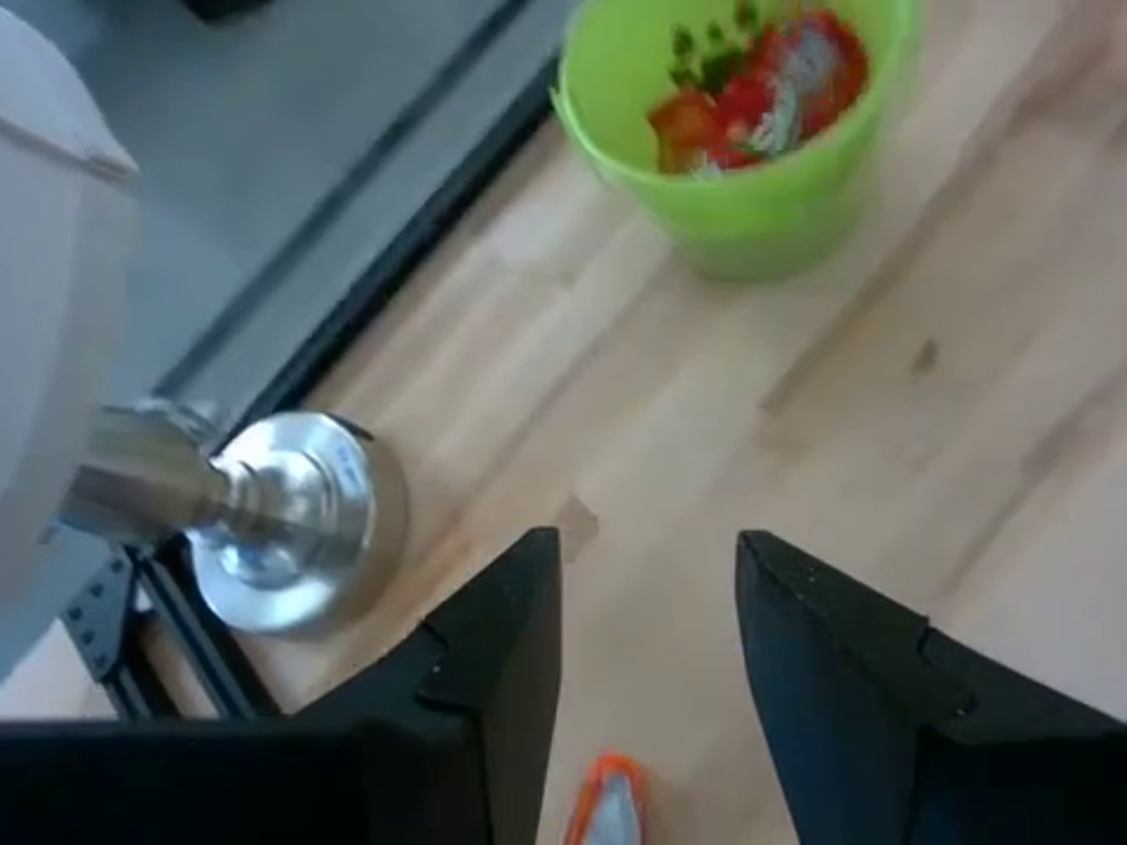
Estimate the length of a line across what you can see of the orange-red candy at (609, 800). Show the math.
True size ≈ 3.1 cm
Edge pixels: (575, 798), (645, 804)
Apparent size = √((645 − 575)² + (804 − 798)²) = 70 px
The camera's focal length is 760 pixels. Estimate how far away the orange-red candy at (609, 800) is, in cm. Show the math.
Distance = focal length × true size ÷ apparent size = 760 × 3.1 ÷ 70 = 33.7 cm
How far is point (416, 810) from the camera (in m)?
0.043
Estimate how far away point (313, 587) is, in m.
0.403
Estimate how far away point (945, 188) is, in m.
0.382
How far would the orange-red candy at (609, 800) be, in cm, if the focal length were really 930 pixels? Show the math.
Distance = focal length × true size ÷ apparent size = 930 × 3.1 ÷ 70 = 41.2 cm
